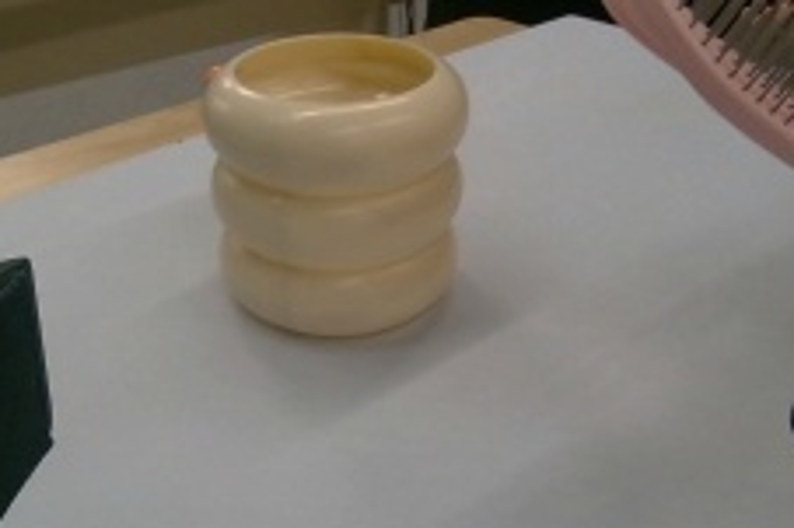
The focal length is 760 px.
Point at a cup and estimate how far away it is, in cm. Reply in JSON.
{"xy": [337, 180], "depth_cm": 26.6}
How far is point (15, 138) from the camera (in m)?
1.878
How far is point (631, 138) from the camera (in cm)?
46.3
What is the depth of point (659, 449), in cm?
26.2
